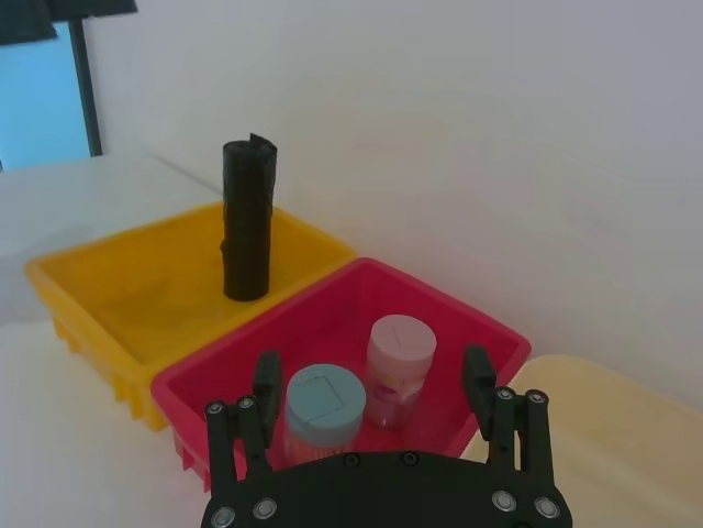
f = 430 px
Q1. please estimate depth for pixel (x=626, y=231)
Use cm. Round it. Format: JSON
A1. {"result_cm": 32}

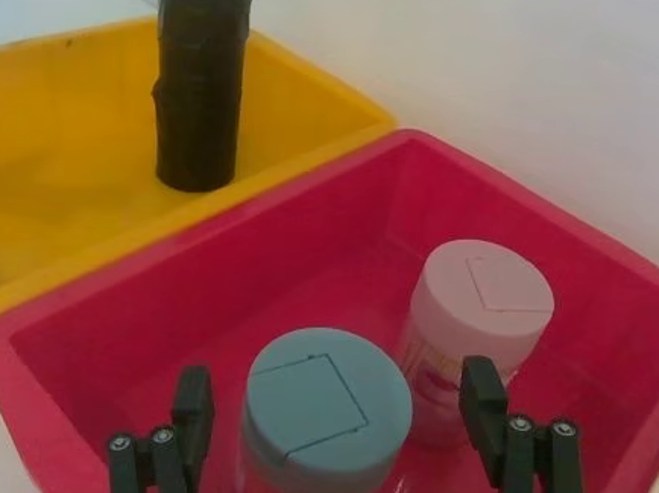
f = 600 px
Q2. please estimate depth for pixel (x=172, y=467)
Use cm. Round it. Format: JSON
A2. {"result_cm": 14}

